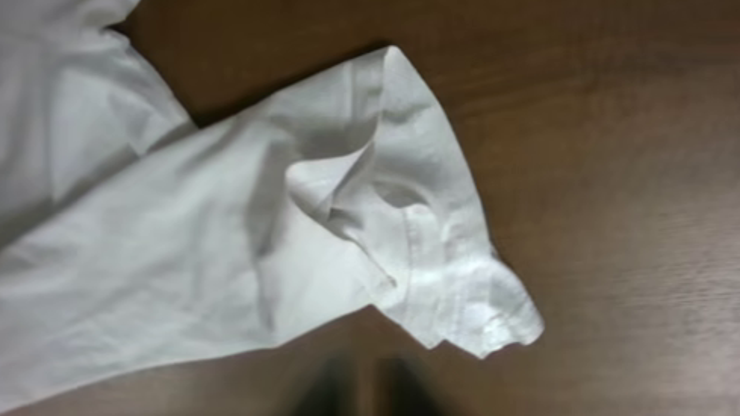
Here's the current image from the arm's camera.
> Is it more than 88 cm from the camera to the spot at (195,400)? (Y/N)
N
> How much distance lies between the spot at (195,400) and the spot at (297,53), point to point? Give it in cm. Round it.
27 cm
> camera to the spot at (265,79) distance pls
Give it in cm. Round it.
30 cm
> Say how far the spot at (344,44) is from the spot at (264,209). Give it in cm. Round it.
12 cm
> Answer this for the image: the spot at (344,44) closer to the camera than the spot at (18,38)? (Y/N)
Y
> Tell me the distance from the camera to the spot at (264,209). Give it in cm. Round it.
32 cm
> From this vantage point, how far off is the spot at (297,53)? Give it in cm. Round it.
29 cm
